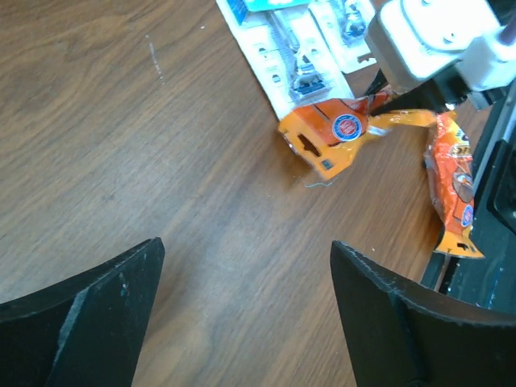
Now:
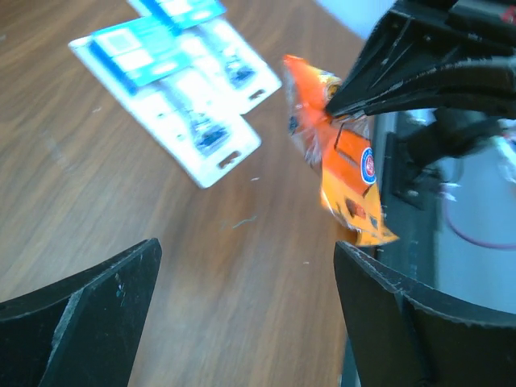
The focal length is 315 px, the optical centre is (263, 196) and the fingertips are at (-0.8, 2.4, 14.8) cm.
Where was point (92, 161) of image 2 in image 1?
[184, 76]
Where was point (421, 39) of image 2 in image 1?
out of view
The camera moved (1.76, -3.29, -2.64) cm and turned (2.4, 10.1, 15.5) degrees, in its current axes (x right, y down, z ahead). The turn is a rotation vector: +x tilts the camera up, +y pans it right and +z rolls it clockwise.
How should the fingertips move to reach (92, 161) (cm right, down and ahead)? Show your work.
Match in image 1: (184, 76)
Lens distortion: small
Without the rotation = (184, 76) rotated by (-2.4, -10.1, -15.5) degrees = (94, 117)
Disparity in y = 117 − 161 = -44 px
Pixels from centre = 117 − 196 = -79 px
Depth = (focal length × move down − pixels from centre × move ahead) ÷ disparity = (315 × (-3.29) − (-79) × (-2.64)) ÷ (-44) = (-1036.35 − 208.56) ÷ (-44) = -1244.91 ÷ (-44) = 28.3 cm
Right of the camera ≈ -15.5 cm
Down from the camera ≈ -3.1 cm
From the fingertips = (right, down, depth) − fingertips = (-15.5, -3.1, 28.3) − (-0.8, 2.4, 14.8) = (-14.7, -5.5, 13.5) cm
Would the fingertips close on that exact spot? no
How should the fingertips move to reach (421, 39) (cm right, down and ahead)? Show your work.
Match in image 1: out of view, so can't triangulate
Estimated depth ≈ 20.3 cm
Right of the camera = (x − centre x) × depth ÷ focal length = (421 − 263) × 20.3 ÷ 315 = 10.2 cm
Down from the camera = (y − centre y) × depth ÷ focal length = (39 − 196) × 20.3 ÷ 315 = -10.1 cm
From the fingertips = (right, down, depth) − fingertips = (10.2, -10.1, 20.3) − (-0.8, 2.4, 14.8) = (11.0, -12.5, 5.5) cm
Would the fingertips close on that exact spot? no
